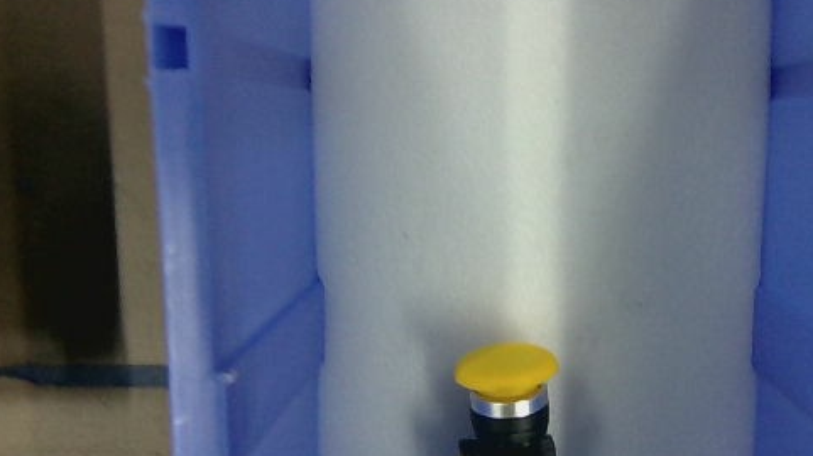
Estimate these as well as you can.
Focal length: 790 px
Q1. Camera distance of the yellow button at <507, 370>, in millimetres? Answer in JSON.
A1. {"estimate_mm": 290}

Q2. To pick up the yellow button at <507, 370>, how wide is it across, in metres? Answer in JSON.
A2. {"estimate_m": 0.037}

